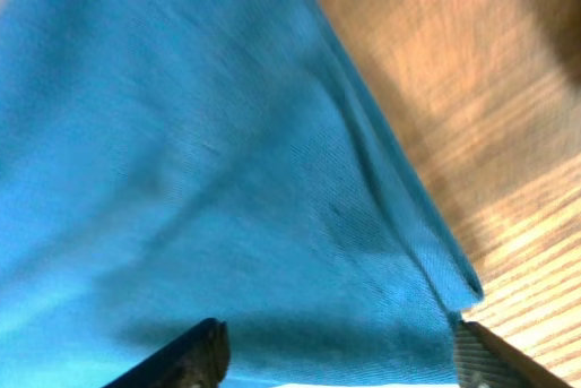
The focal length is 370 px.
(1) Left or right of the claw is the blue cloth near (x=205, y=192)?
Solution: left
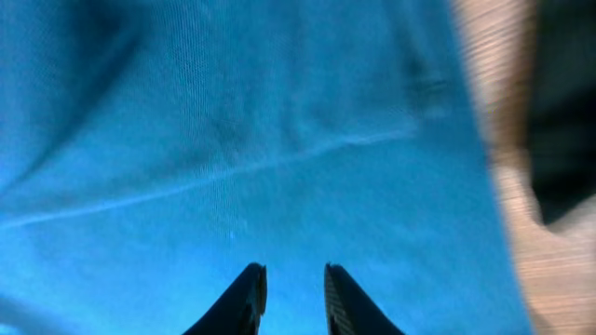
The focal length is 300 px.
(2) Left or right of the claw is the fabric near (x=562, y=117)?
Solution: right
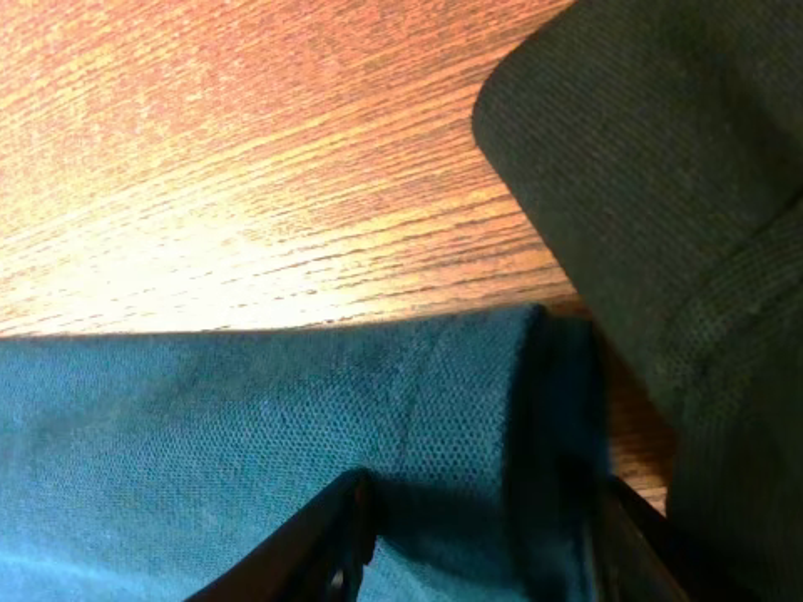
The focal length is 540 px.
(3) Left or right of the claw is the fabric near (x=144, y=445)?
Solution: left
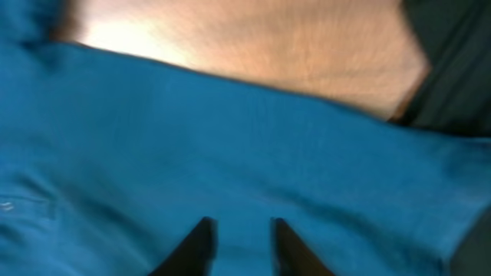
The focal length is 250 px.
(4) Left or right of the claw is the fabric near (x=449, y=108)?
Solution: right
